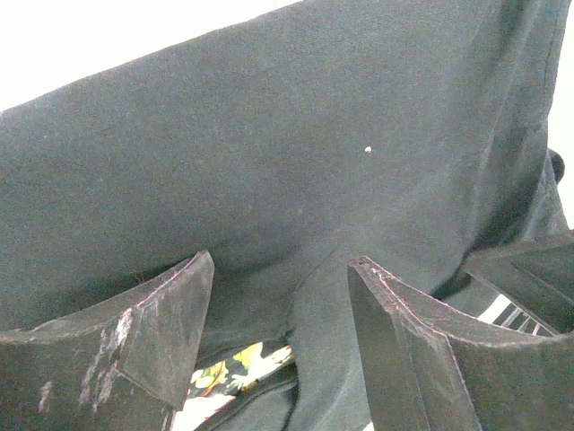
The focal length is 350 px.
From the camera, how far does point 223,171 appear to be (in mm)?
139

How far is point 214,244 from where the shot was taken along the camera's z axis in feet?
0.481

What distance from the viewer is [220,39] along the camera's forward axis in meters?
0.124

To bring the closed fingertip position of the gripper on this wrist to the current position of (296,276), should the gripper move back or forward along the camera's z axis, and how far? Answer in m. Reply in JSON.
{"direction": "forward", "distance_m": 0.029}

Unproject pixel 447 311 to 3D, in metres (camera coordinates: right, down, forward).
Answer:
(0.039, 0.022, 0.086)

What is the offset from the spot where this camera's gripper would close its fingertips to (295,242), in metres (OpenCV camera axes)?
(0.009, -0.008, 0.022)

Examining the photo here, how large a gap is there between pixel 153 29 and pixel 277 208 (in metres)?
0.083

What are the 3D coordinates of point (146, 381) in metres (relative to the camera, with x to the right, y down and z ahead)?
(-0.037, 0.042, 0.090)

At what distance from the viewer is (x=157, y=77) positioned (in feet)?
0.385

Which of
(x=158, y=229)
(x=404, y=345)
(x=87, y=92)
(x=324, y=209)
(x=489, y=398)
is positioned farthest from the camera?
(x=324, y=209)

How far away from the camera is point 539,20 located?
0.202 m

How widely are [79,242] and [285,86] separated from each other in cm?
9.5

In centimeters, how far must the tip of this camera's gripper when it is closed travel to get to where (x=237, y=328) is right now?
4.1

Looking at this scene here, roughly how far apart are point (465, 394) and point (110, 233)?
0.116 meters

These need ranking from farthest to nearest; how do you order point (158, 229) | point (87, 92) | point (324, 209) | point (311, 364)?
point (311, 364)
point (324, 209)
point (158, 229)
point (87, 92)

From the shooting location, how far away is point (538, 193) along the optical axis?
282 mm

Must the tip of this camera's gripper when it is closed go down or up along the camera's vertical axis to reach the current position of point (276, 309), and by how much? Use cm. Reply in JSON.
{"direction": "down", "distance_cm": 2.6}

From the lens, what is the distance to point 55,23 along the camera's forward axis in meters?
0.102

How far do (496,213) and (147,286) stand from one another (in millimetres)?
264

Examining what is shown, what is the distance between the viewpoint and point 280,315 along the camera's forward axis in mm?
180

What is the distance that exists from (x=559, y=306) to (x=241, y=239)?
0.201m

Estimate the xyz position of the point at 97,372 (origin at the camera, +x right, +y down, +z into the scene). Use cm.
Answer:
(-3.7, 2.9, 6.6)

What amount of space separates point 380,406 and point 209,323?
8.5 cm

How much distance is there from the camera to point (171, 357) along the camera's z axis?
0.108m

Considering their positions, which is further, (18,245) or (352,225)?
(352,225)

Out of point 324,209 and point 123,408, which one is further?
point 324,209
